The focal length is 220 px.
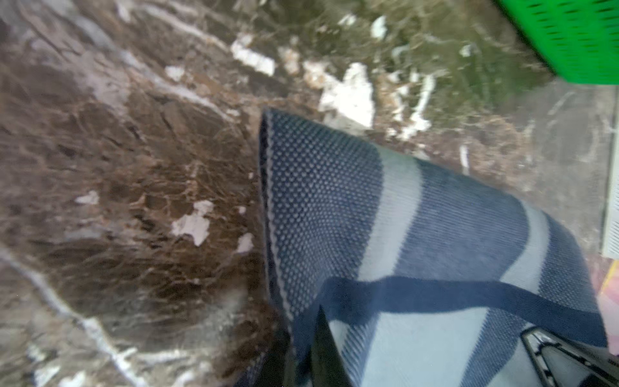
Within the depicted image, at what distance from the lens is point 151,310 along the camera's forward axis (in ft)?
0.303

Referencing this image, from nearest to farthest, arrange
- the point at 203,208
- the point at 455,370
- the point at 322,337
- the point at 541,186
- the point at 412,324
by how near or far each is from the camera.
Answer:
the point at 322,337 → the point at 203,208 → the point at 412,324 → the point at 455,370 → the point at 541,186

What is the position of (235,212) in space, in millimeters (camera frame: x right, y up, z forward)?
(-31, -8, 99)

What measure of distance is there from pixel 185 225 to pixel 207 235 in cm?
1.0

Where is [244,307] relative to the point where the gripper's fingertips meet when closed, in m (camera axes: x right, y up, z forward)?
(-0.030, -0.004, 0.015)

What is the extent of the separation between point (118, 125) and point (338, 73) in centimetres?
9.4

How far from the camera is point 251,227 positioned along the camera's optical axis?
10.3 cm

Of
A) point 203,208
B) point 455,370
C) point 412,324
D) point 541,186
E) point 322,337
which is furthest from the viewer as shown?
point 541,186

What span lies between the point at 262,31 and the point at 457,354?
0.220m

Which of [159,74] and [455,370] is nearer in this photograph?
[159,74]

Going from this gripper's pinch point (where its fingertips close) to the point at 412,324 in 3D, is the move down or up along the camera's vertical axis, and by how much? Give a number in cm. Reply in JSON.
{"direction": "down", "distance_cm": 2.4}

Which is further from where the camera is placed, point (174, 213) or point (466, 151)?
point (466, 151)

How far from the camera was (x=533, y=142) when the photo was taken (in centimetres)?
19.9

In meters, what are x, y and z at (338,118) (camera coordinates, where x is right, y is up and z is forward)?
(0.018, 0.036, 0.112)

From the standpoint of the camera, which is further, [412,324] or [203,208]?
[412,324]

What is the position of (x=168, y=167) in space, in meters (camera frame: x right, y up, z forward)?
(-0.053, 0.009, 0.085)

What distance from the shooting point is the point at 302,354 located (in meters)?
0.067

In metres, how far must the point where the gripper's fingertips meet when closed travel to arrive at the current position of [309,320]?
0.021

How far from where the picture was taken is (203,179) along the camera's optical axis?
0.299 feet

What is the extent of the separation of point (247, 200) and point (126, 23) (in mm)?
71

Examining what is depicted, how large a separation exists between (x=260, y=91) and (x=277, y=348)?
0.091 meters

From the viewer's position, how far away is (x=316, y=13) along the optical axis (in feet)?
0.319

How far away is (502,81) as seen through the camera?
16.2 centimetres

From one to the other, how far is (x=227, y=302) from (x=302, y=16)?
128 millimetres

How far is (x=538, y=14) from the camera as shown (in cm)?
13.6

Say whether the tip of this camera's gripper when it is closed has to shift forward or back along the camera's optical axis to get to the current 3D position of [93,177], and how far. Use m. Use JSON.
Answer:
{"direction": "back", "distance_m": 0.019}

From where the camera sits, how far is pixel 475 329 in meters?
0.155
